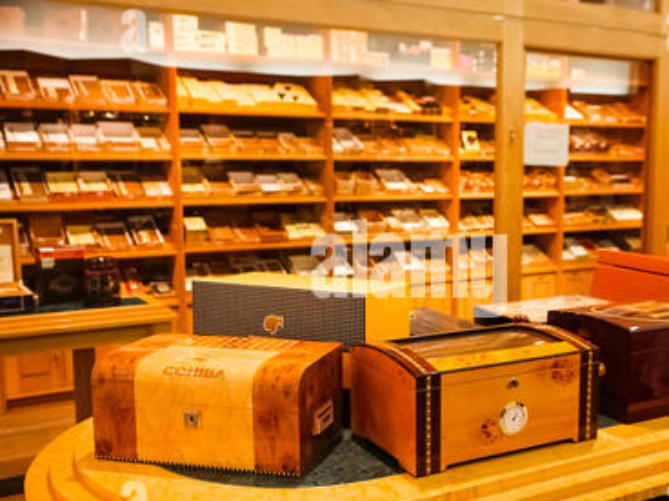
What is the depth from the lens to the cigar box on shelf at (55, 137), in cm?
408.2
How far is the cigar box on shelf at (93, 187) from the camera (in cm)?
418.8
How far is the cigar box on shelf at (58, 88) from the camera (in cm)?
409.8
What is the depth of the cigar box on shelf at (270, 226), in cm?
459.8
